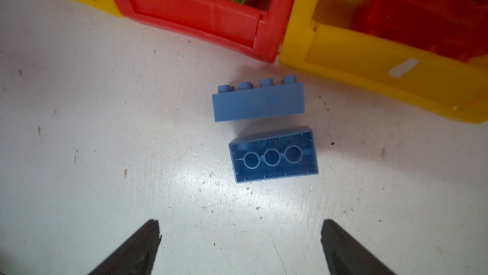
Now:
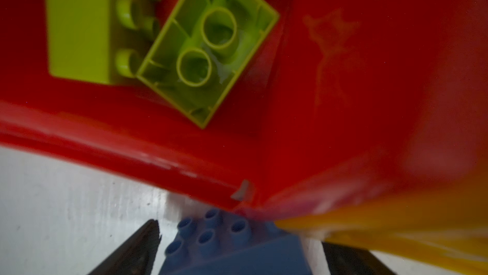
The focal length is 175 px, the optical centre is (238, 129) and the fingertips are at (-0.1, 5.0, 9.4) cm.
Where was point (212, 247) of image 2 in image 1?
[248, 85]
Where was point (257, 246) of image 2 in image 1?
[275, 86]
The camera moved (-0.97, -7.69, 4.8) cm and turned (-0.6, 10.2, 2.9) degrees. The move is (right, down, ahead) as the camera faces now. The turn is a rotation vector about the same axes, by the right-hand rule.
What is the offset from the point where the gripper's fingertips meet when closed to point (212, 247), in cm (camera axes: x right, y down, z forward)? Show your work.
In image 1: (248, 85)
Lens distortion: small
Corrected for the turn = (248, 85) rotated by (0.6, -10.2, -2.9) degrees = (214, 83)
Parallax in y = 83 - 247 = -164 px
Pixels from centre = 83 - 129 = -46 px
Depth = (focal length * move down - pixels from centre * move ahead) / parallax = (175 * (-7.69) - (-46) * 4.8) / (-164) = (-1345.75 - (-220.8)) / (-164) = -1124.95 / (-164) = 6.9 cm
Right of the camera ~ -1.0 cm
Down from the camera ~ 4.3 cm
From the fingertips = (right, down, depth) - fingertips = (-1.0, 4.3, 6.9) - (-0.1, 5.0, 9.4) = (-0.9, -0.7, -2.5) cm
Between the fingers? maybe
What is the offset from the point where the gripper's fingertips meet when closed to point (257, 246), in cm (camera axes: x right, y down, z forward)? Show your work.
In image 1: (275, 86)
Lens distortion: small
Corrected for the turn = (275, 86) rotated by (0.6, -10.2, -2.9) degrees = (241, 84)
Parallax in y = 84 - 246 = -162 px
Pixels from centre = 84 - 129 = -45 px
Depth = (focal length * move down - pixels from centre * move ahead) / parallax = (175 * (-7.69) - (-45) * 4.8) / (-162) = (-1345.75 - (-216)) / (-162) = -1129.75 / (-162) = 7.0 cm
Right of the camera ~ 0.8 cm
Down from the camera ~ 4.4 cm
From the fingertips = (right, down, depth) - fingertips = (0.8, 4.4, 7.0) - (-0.1, 5.0, 9.4) = (0.9, -0.6, -2.4) cm
Between the fingers? maybe
